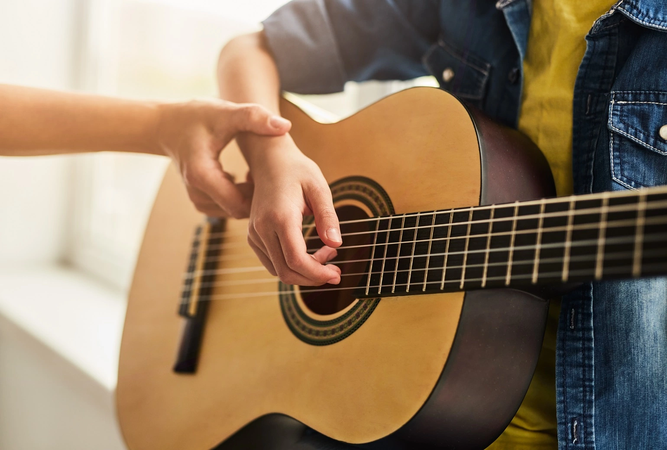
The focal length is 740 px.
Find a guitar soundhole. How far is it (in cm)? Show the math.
Location: (344, 255)
Edges: (323, 315), (361, 209)
Span in pixels = sqrt((361 - 323)^2 + (315 - 209)^2) = 113 px
Physical span: about 9.4 cm
Distance from the camera = focal length * physical span / span in pixels = 740 * 9.4 / 113 = 61.6 cm
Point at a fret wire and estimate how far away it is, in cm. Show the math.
Location: (601, 236)
Edges: (597, 279), (606, 192)
Span in pixels = sqrt((606 - 597)^2 + (279 - 192)^2) = 87 px
Physical span: about 5.3 cm
Distance from the camera = focal length * physical span / span in pixels = 740 * 5.3 / 87 = 45.1 cm
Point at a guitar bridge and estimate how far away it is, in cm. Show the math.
Location: (197, 292)
Edges: (182, 372), (211, 219)
Span in pixels = sqrt((211 - 182)^2 + (372 - 219)^2) = 156 px
Physical span: about 15.9 cm
Distance from the camera = focal length * physical span / span in pixels = 740 * 15.9 / 156 = 75.4 cm
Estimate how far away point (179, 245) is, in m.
0.809
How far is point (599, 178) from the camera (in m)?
0.576
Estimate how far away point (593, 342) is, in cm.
56.4
